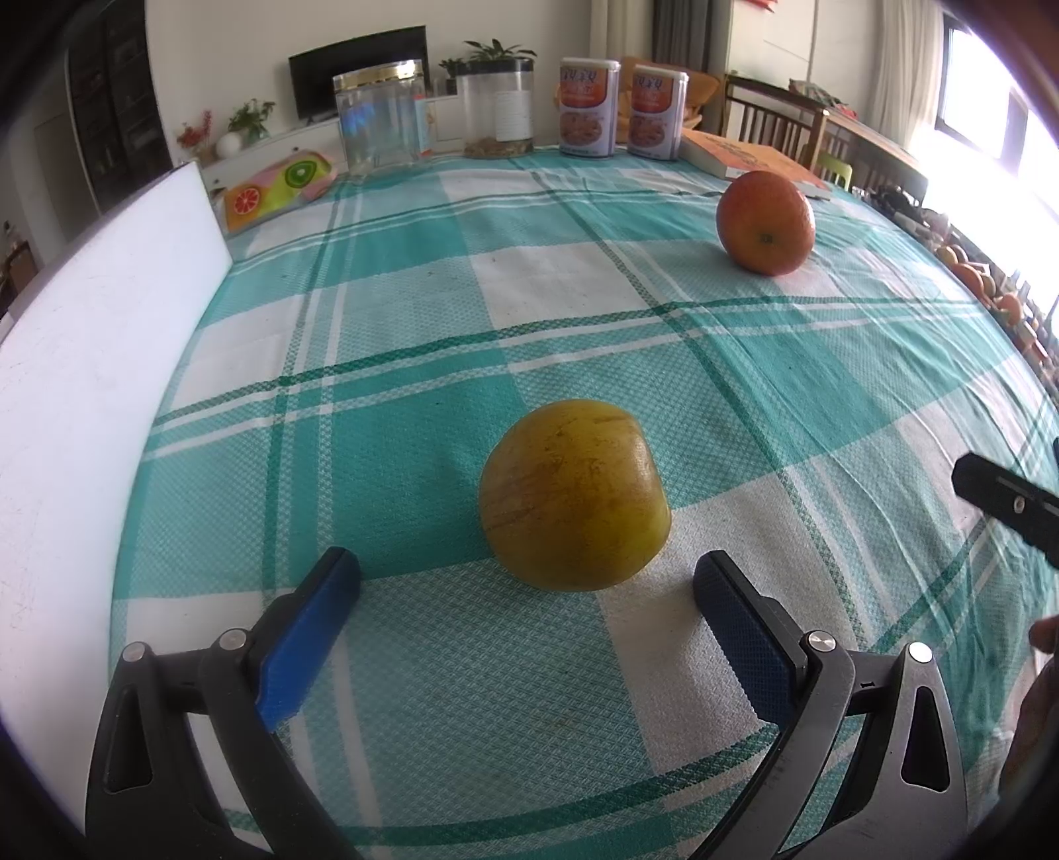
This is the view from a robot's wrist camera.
[INFO] which nearer the yellow-green fruit seen at (571, 497) or the small reddish fruit seen at (766, 225): the yellow-green fruit
[INFO] the yellow-green fruit seen at (571, 497) real width: 42 mm
